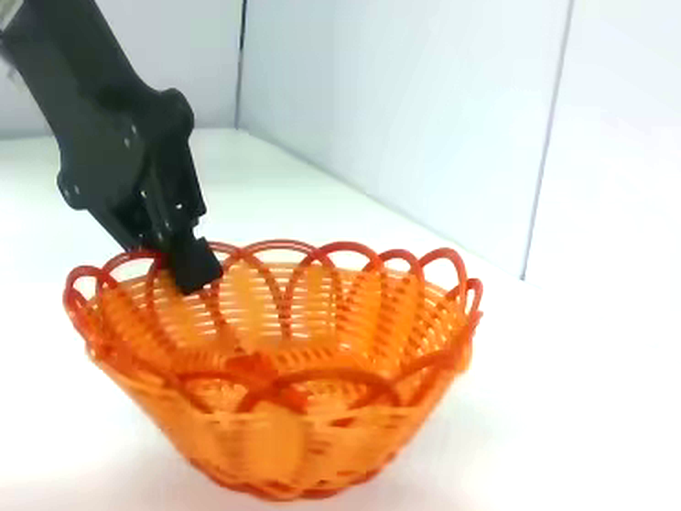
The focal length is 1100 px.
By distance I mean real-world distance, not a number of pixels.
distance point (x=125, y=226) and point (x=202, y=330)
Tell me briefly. As the crow flies, point (x=125, y=226) to point (x=202, y=330) is 6.1 cm.
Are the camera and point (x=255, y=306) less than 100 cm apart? yes
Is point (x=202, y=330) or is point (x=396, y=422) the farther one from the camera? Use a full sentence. Of point (x=202, y=330) and point (x=396, y=422), the more remote from the camera is point (x=202, y=330).
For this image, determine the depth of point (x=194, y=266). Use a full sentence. The estimated depth of point (x=194, y=266) from the camera is 44.0 cm.
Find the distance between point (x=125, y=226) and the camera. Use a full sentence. Seen from the camera, point (x=125, y=226) lies at a depth of 42.7 cm.
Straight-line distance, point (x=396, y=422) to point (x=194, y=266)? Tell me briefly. The Euclidean distance from point (x=396, y=422) to point (x=194, y=266) measures 10.6 cm.
